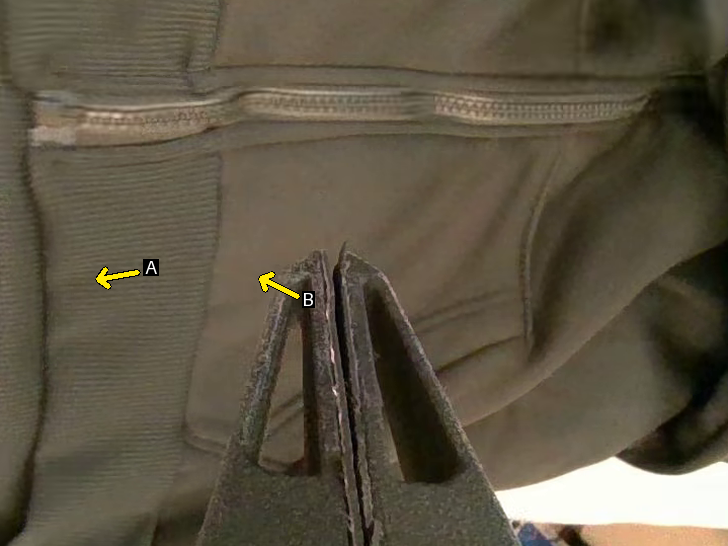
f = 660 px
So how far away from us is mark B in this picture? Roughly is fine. 9 inches.
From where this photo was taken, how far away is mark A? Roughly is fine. 8 inches.
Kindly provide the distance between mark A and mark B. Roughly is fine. 2 inches.
